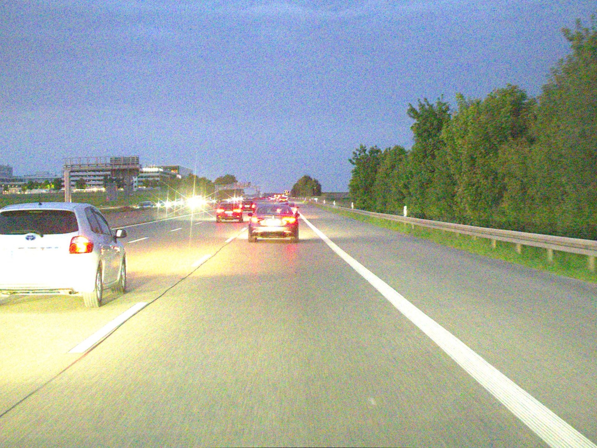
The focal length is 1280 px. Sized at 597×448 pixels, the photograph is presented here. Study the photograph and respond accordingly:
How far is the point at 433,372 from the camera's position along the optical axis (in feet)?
38.6

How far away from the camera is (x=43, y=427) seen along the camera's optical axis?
8679 millimetres

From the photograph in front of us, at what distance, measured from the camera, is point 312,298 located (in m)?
20.2

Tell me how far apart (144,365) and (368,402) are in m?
2.92

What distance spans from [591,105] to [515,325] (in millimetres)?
23116

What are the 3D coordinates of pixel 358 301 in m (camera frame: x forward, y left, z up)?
(19.72, -0.93, -1.19)

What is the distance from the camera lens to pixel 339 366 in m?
11.9

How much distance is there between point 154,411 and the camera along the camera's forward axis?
9.42m

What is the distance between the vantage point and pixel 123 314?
17.4 m

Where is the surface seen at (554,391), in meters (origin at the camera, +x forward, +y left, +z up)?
(10.41, -2.09, -1.35)

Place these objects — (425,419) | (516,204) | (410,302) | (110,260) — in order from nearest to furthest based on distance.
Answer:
(425,419), (110,260), (410,302), (516,204)

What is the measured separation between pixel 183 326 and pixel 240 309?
102 inches

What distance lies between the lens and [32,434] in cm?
839

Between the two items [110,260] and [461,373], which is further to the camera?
[110,260]

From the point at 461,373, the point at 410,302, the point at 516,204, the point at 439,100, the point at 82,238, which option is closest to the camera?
the point at 461,373

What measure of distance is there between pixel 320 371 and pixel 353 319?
207 inches

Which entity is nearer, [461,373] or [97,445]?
[97,445]

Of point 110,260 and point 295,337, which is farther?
point 110,260

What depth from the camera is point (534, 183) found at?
48.3m

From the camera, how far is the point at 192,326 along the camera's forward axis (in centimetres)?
1565

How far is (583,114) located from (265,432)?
30.9 metres

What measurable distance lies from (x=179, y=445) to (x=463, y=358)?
498 centimetres

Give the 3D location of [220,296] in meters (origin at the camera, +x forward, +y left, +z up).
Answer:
(20.67, 1.26, -1.16)
